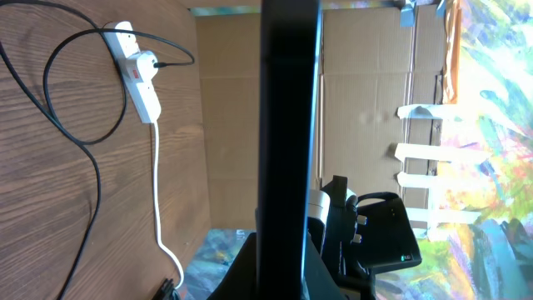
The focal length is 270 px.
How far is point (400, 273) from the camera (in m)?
1.100
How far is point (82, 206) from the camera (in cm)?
42.3
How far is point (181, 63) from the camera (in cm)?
79.4
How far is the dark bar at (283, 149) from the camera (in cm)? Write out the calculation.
Actual size ≈ 1.0 cm
Endpoints: (259, 149), (311, 150)
Apparent size = √((311 - 259)² + (150 - 149)²) = 52 px
Distance from the camera = focal length · actual size / apparent size = 270 · 1.0 / 52 = 5.2 cm
